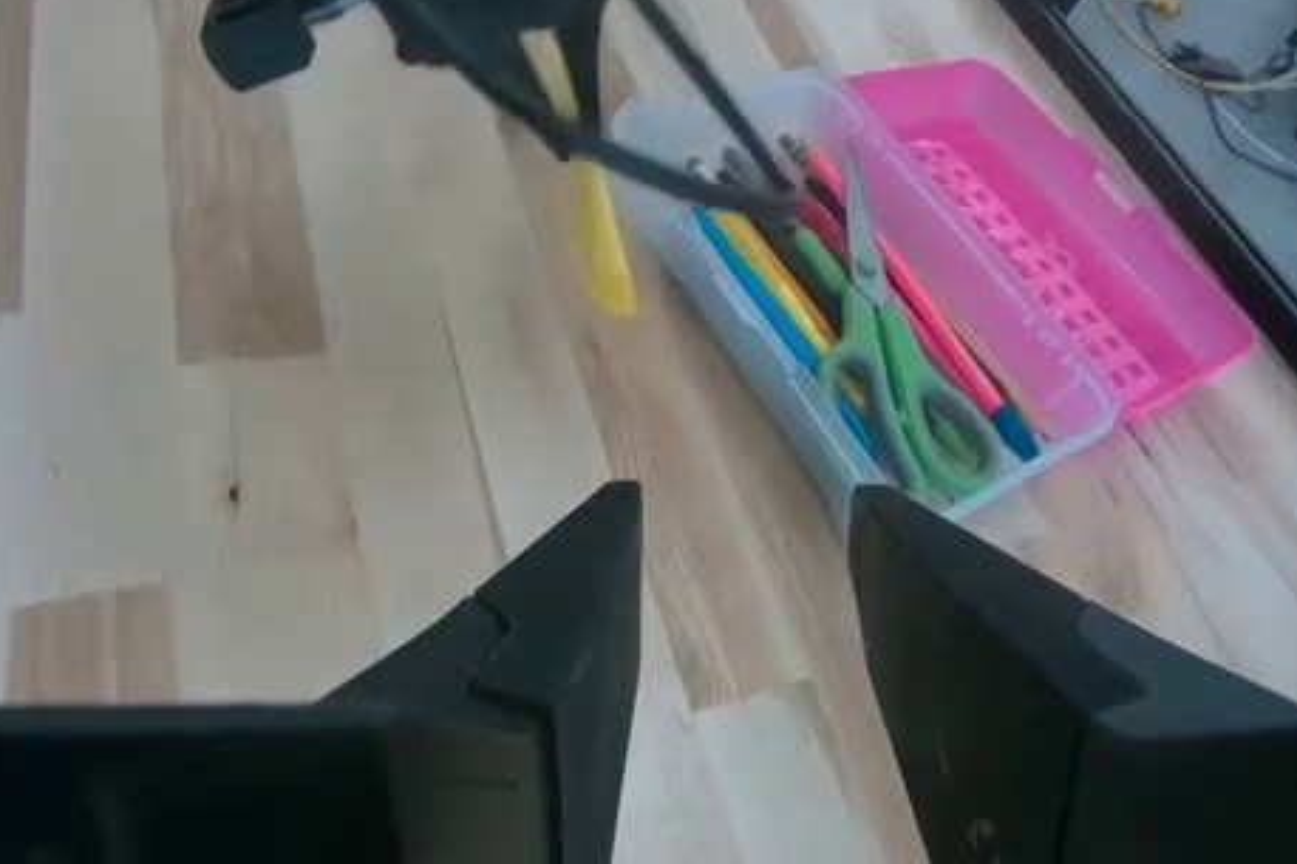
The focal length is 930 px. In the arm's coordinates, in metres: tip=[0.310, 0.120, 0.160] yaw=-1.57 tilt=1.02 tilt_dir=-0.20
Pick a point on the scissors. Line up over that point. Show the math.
Scissors: pixel (933, 434)
Where the gripper would land: (490, 806)
Gap right in the picture ≈ 0.152 m
Gap up in the picture ≈ 0.136 m
Picture right, in the arm's axes = (cos(yaw), sin(yaw)) = (cos(-1.57), sin(-1.57)) = (0.001, -1.000)
Picture up, in the arm's axes = (-sin(yaw), cos(yaw)) = (1.000, 0.001)
Move = gap right × picture right + gap up × picture up = 0.152 × (0.001, -1.000) + 0.136 × (1.000, 0.001) = (0.136, -0.152) m
New position = tip + move = (0.310, 0.120) + (0.136, -0.152) = (0.446, -0.032) m
Length of the move = √(0.136² + (-0.152)²) = 0.204 m
Lined up already (within 0.02 m)? 0.204 ≥ 0.02, so no
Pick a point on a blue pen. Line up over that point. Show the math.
Blue pen: pixel (763, 298)
Where the gripper would land: (490, 806)
Gap right in the picture ≈ 0.089 m
Gap up in the picture ≈ 0.195 m
Picture right, in the arm's axes = (cos(yaw), sin(yaw)) = (cos(-1.57), sin(-1.57)) = (0.001, -1.000)
Picture up, in the arm's axes = (-sin(yaw), cos(yaw)) = (1.000, 0.001)
Move = gap right × picture right + gap up × picture up = 0.089 × (0.001, -1.000) + 0.195 × (1.000, 0.001) = (0.195, -0.089) m
New position = tip + move = (0.310, 0.120) + (0.195, -0.089) = (0.505, 0.031) m
Length of the move = √(0.195² + (-0.089)²) = 0.214 m
Lined up already (within 0.02 m)? 0.214 ≥ 0.02, so no
